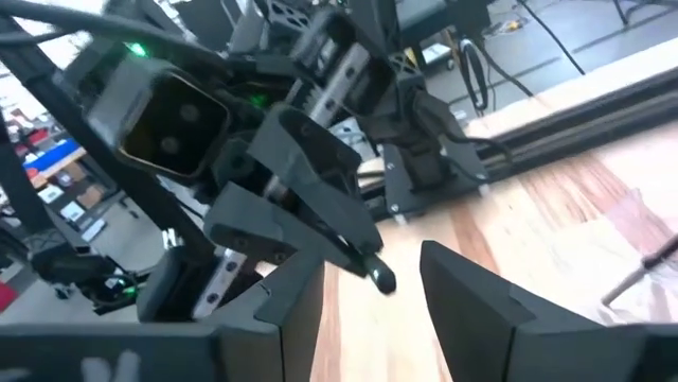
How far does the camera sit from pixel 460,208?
From the viewpoint of this photo, pixel 460,208 is 40.6 centimetres away.
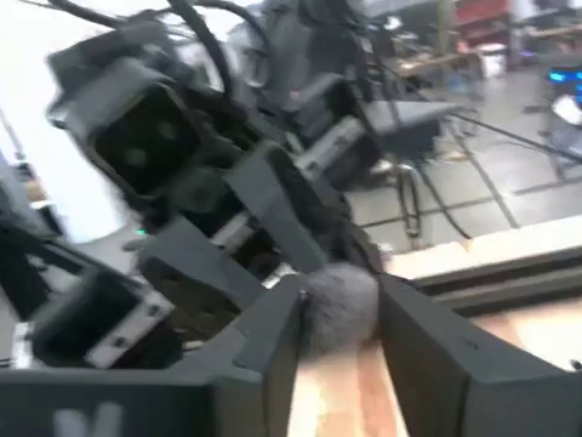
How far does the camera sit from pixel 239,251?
From the viewpoint of this photo, pixel 239,251 is 18.8 centimetres away.
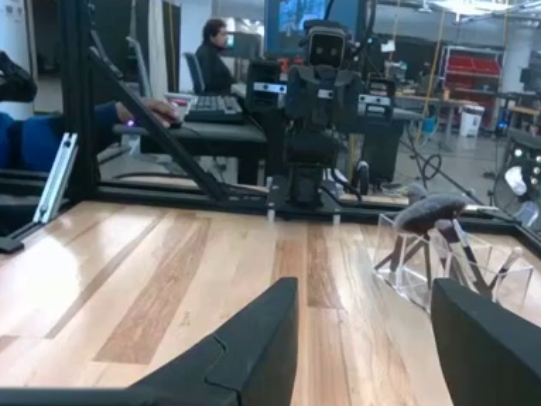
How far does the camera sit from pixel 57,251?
From the viewpoint of this photo, pixel 57,251 is 58.6 centimetres away.
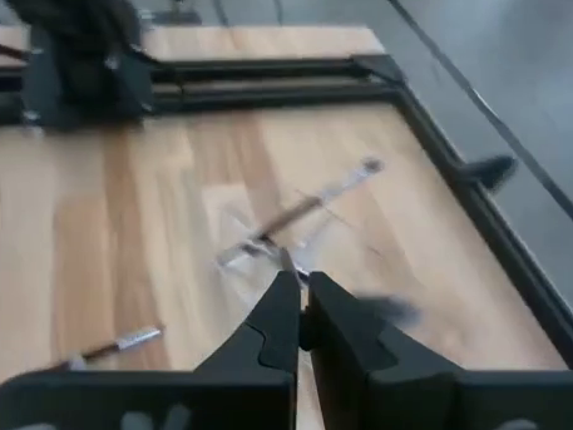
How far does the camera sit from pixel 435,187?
From the viewpoint of this photo, pixel 435,187 is 44.8 centimetres away.
